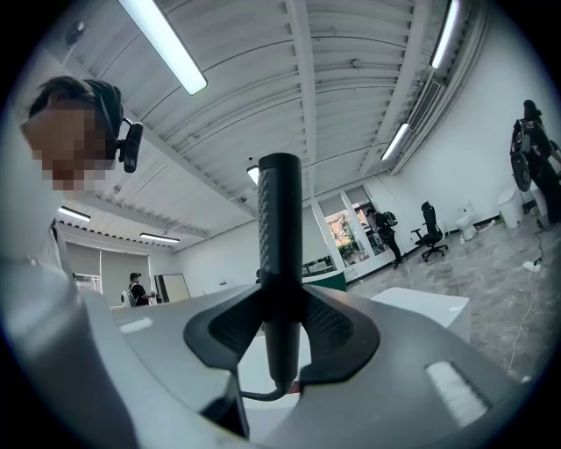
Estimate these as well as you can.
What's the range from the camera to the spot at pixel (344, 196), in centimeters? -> approx. 371.9 cm
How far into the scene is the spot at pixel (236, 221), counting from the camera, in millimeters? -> approx. 3860 mm
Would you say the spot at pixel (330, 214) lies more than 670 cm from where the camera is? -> no
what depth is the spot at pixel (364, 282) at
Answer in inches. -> approx. 107.4 in
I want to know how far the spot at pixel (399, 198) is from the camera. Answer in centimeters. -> approx. 322.1 cm
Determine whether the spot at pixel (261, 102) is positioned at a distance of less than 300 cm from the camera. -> yes
